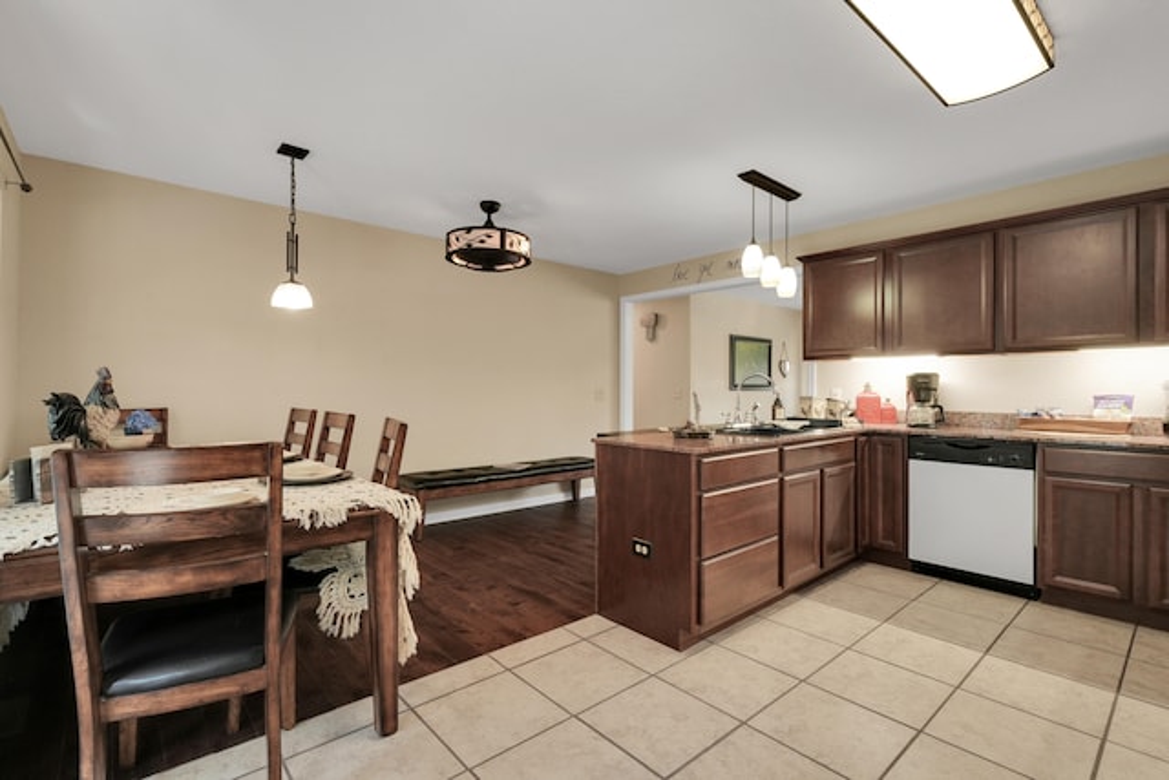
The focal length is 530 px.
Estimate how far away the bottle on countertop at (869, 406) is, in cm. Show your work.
Edges: (868, 382), (867, 424)
True size ≈ 31.5 cm
Size in pixels = sqrt((868 - 867)^2 + (424 - 382)^2) = 42 px
Depth = focal length * true size / size in pixels = 530 * 31.5 / 42 = 397.5 cm
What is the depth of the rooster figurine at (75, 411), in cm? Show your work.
Edges: (101, 366), (101, 447)
True size ≈ 27.1 cm
Size in pixels = 447 - 366 = 81 px
Depth = focal length * true size / size in pixels = 530 * 27.1 / 81 = 177.3 cm
